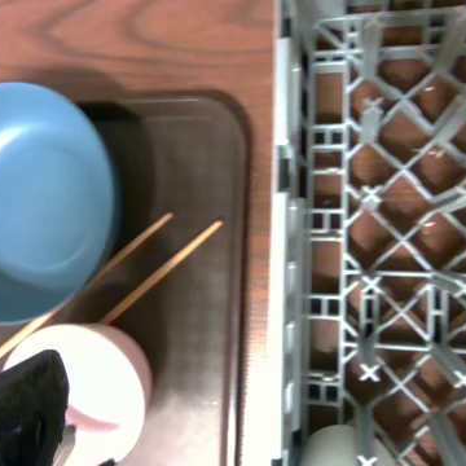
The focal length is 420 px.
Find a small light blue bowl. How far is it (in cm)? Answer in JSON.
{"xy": [13, 188], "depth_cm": 39.8}
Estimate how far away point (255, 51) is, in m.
0.36
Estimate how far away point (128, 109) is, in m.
0.38
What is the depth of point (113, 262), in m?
0.38
